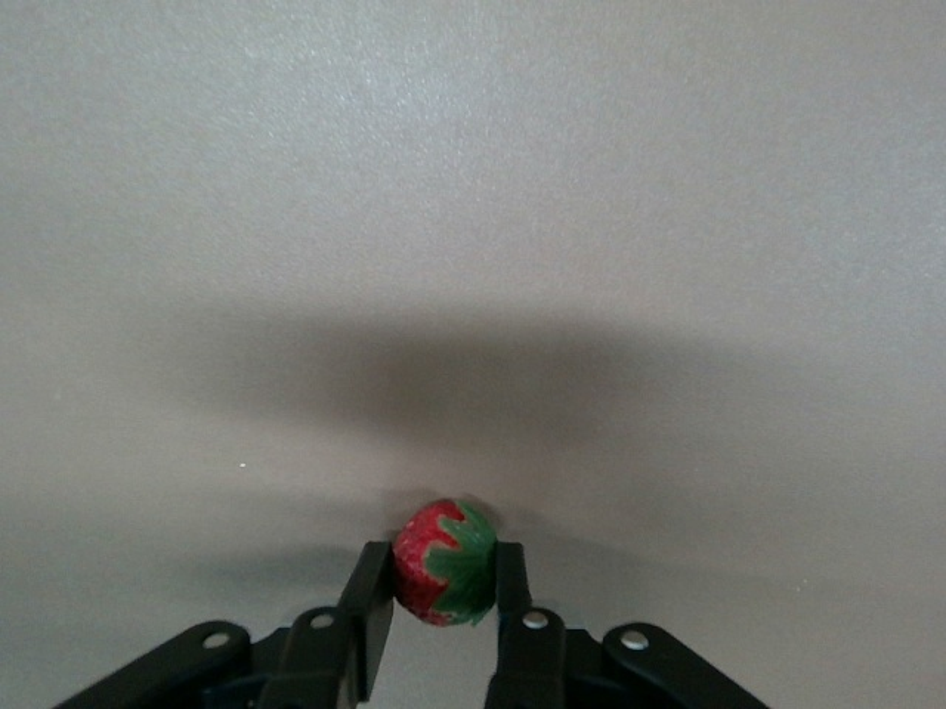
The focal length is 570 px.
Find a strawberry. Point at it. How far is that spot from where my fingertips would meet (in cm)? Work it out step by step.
Where the fingertips would meet: at (441, 577), depth ≈ 16.4 cm
Strawberry: at (445, 575), depth ≈ 14.2 cm
Forward = object depth − fingertip depth = 14.2 − 16.4 = -2.2 cm
Right of the fingertips ≈ 0.2 cm
Down from the fingertips ≈ -0.9 cm
Total distance = √(forward² + right² + down²) = √((-2.2)² + 0.2² + (-0.9)²) = 2.4 cm
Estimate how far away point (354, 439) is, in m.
0.158
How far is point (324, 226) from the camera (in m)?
0.146
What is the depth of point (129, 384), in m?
0.152
